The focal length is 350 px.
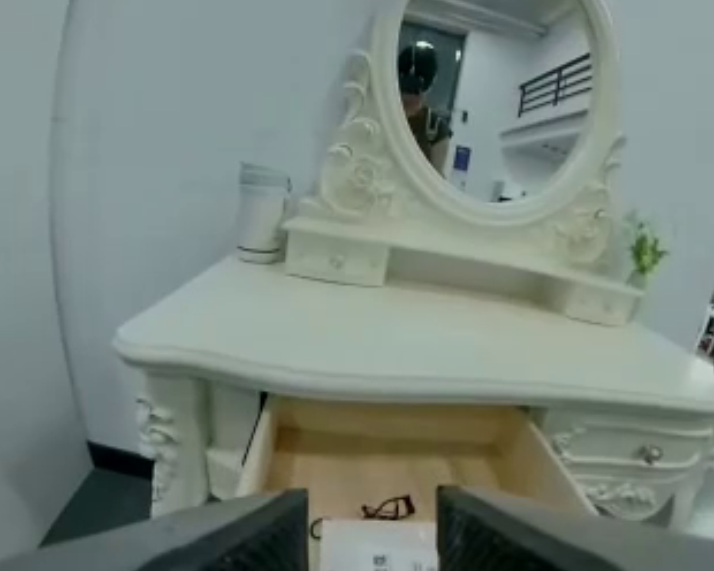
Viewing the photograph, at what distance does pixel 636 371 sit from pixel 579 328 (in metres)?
0.171

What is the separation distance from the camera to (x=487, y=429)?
1.357 feet

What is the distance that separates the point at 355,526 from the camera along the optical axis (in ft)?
0.907

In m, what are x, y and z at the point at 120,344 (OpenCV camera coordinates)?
(-0.228, 0.053, 0.295)

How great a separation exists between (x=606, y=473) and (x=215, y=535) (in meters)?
0.554

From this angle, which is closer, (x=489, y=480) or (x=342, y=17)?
(x=489, y=480)

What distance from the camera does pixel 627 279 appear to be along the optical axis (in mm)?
699

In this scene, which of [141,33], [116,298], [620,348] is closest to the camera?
[620,348]

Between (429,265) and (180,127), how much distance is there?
1.912 ft

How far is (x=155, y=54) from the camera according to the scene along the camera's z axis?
0.604 meters

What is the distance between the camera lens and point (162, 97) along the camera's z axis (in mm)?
630

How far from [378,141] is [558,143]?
407 mm

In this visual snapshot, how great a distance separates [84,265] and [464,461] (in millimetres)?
902

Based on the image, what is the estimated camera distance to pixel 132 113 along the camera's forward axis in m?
0.636

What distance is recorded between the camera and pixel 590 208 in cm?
67.5

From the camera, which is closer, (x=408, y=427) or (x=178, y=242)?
(x=408, y=427)

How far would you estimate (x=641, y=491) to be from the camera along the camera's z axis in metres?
0.392

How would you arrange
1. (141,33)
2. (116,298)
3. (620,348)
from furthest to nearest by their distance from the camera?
(116,298) → (141,33) → (620,348)

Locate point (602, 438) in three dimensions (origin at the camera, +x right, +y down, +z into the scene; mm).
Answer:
(329, 201, 375)

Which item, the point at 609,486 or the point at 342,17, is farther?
the point at 342,17

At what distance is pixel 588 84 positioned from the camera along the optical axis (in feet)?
2.079

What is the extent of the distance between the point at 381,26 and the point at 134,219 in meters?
0.642

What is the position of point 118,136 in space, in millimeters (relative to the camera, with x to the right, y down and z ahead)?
(-515, -330, 647)
